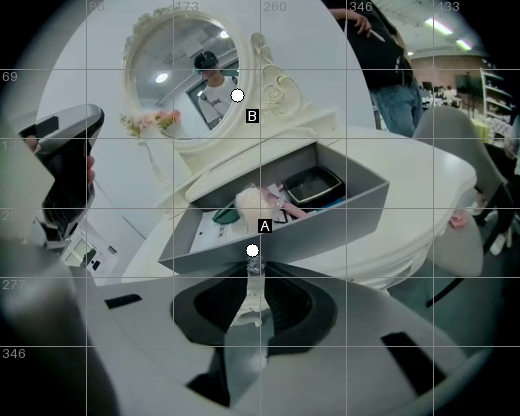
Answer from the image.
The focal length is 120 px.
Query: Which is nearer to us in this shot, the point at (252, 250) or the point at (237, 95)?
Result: Pretty sure it's the point at (252, 250).
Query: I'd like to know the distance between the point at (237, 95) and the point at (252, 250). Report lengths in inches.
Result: Roughly 17.3 in in a straight line.
